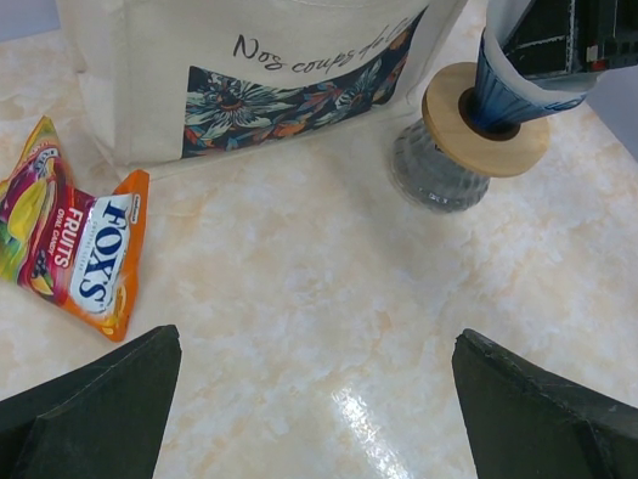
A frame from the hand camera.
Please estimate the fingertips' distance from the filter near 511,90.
Estimated at 29.4 cm.
